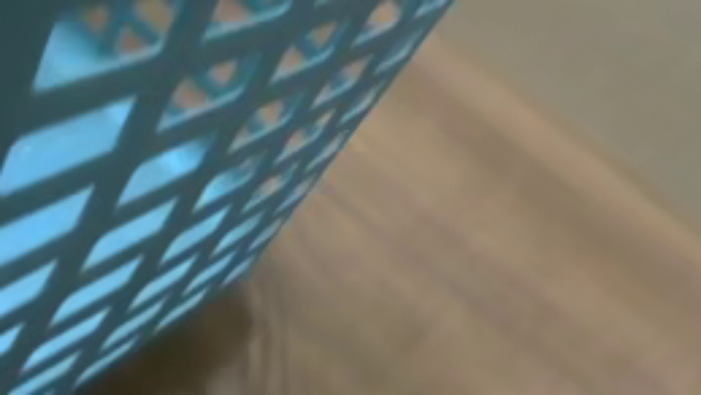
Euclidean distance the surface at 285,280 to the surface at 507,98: 305 mm
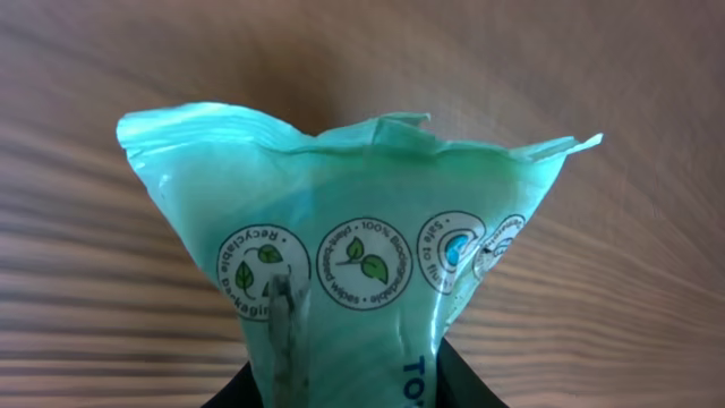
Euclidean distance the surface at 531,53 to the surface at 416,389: 107 mm
